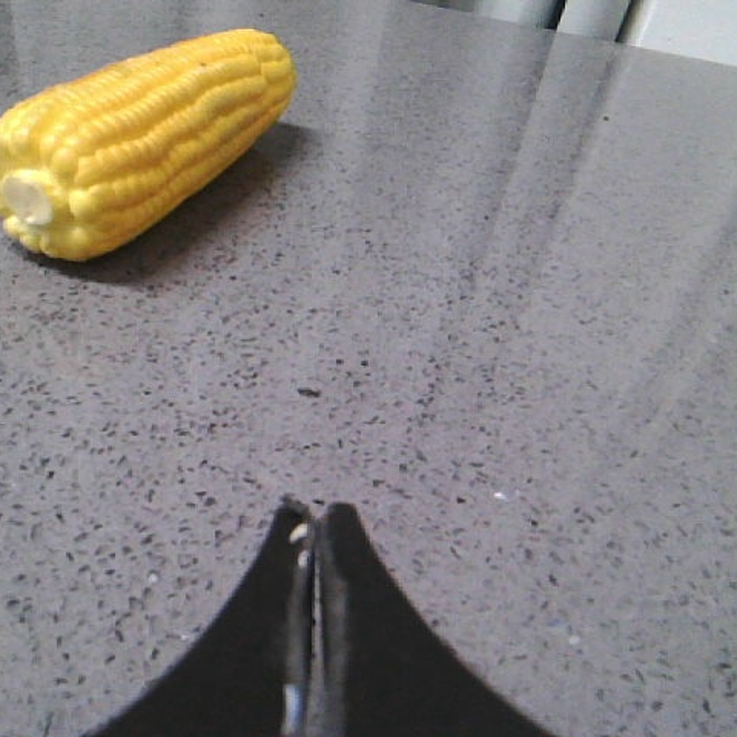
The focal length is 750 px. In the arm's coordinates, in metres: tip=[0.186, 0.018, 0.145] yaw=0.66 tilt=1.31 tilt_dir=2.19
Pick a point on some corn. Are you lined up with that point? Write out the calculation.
Corn: at (94, 157)
Spot straight below the gripper: (295, 692)
Error right in the image ≈ -0.062 m
Error up in the image ≈ 0.129 m
Image right, in the arm's axes = (cos(yaw), sin(yaw)) = (cos(0.66), sin(0.66)) = (0.790, 0.613)
Image up, in the arm's axes = (-sin(yaw), cos(yaw)) = (-0.613, 0.790)
Move = error right × image right + error up × image up = -0.062 × (0.790, 0.613) + 0.129 × (-0.613, 0.790) = (-0.128, 0.064) m
New position = tip + move = (0.186, 0.018) + (-0.128, 0.064) = (0.058, 0.082) m
Distance to move = √((-0.128)² + 0.064²) = 0.143 m
Lined up (within 0.02 m)? 0.143 ≥ 0.02, so no
